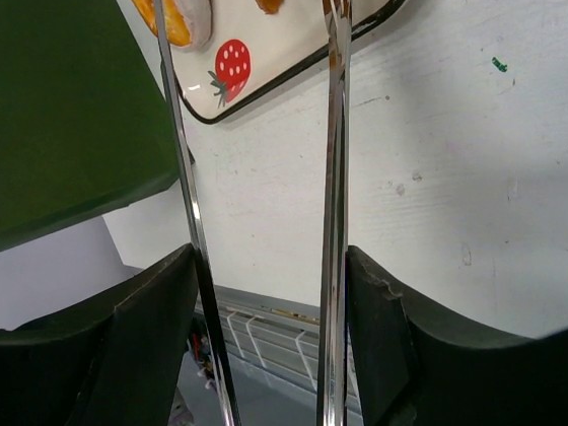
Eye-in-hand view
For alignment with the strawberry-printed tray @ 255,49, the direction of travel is left.
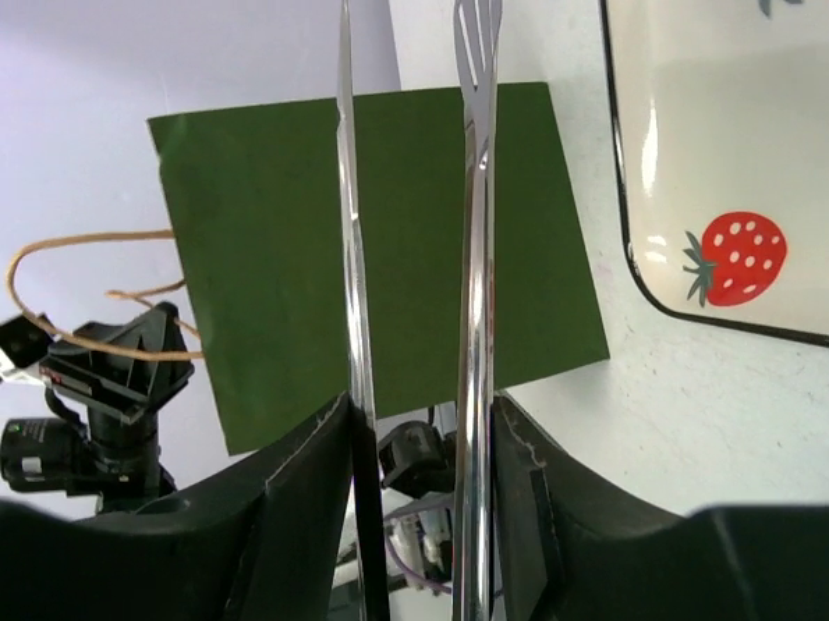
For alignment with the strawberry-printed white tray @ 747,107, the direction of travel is right.
